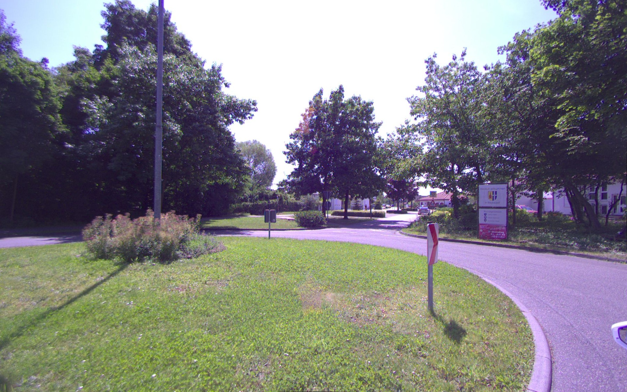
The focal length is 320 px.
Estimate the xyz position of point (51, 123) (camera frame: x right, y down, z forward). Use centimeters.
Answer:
(-1479, -402, 1799)

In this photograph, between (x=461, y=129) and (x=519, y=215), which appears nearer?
(x=461, y=129)

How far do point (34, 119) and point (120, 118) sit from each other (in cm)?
537

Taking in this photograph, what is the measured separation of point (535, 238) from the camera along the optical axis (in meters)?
13.9

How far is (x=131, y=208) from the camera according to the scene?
25300mm

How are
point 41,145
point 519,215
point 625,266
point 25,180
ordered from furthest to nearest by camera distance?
point 519,215 > point 25,180 > point 41,145 > point 625,266

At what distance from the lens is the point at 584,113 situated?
561 inches

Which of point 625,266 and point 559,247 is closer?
point 625,266

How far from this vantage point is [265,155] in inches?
2128

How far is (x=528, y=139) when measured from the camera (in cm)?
1632

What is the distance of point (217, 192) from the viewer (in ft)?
105

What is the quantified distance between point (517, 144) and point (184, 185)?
951 inches

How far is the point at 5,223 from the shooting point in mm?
17107

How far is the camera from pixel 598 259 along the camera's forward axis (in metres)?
9.43

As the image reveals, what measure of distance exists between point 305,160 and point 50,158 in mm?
21570

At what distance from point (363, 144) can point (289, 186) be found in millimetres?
9169

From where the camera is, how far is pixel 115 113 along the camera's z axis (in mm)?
16297

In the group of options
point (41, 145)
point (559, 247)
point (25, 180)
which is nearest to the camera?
point (559, 247)

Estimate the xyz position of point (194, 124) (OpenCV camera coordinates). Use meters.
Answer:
(-6.48, -3.81, 17.21)

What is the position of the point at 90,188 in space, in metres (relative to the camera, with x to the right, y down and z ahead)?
(-16.57, -0.69, 23.66)

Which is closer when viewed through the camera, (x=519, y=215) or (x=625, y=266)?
(x=625, y=266)

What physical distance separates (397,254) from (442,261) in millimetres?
1190

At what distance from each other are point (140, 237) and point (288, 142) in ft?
91.5
